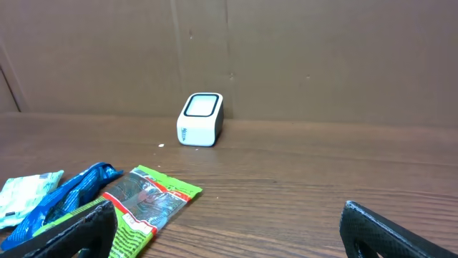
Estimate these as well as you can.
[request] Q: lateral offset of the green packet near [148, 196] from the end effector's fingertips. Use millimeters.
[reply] Left 123 mm
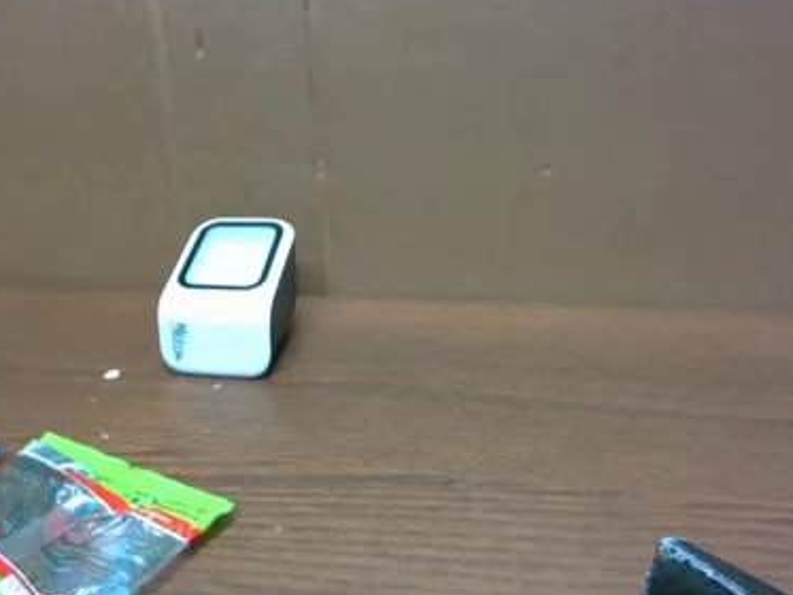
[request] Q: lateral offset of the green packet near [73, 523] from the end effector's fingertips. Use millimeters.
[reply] Left 123 mm
